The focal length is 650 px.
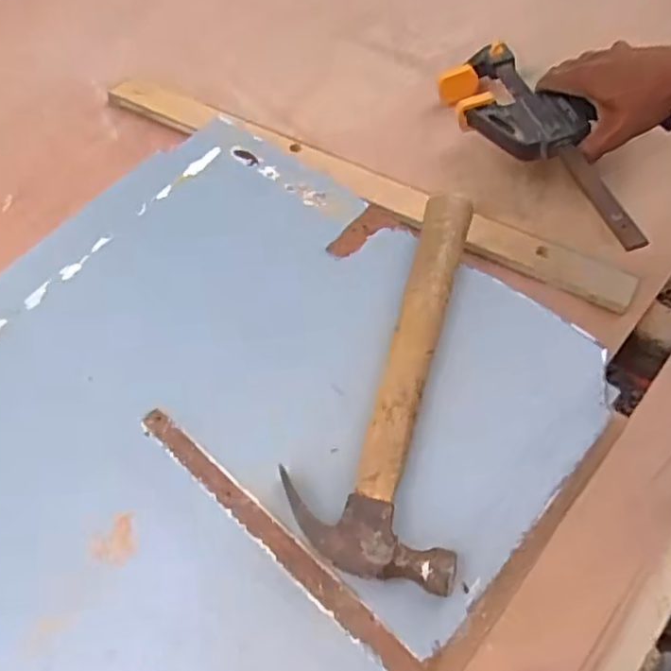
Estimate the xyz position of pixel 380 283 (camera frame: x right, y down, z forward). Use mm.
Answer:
(40, -47, 576)

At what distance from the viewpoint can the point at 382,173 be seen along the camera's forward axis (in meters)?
0.67

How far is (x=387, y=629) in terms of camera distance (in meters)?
0.41

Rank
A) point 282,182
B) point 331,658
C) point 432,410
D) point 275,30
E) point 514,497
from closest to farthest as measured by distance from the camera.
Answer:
point 331,658 < point 514,497 < point 432,410 < point 282,182 < point 275,30

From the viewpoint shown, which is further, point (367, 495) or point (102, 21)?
point (102, 21)

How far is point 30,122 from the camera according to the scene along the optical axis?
2.456ft

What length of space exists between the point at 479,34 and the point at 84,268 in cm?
52.9

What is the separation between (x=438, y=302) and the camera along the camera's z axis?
496mm

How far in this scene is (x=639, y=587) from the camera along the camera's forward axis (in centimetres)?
45.8

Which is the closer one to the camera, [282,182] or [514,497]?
[514,497]

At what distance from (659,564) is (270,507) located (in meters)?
0.28

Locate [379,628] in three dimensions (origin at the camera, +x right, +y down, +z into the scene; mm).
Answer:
(28, 187, 411)

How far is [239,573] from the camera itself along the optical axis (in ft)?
1.44

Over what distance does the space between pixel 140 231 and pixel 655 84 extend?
18.47 inches

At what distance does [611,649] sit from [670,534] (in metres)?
0.09

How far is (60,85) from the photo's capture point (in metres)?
0.79

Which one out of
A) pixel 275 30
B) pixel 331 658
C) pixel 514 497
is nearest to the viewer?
pixel 331 658

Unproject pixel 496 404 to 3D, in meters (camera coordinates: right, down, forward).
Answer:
(0.121, 0.052, 0.485)

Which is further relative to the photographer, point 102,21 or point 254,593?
point 102,21

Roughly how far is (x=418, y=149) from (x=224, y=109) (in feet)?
0.72

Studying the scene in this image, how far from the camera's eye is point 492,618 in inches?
17.44

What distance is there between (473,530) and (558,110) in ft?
1.34

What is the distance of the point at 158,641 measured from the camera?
0.42 metres
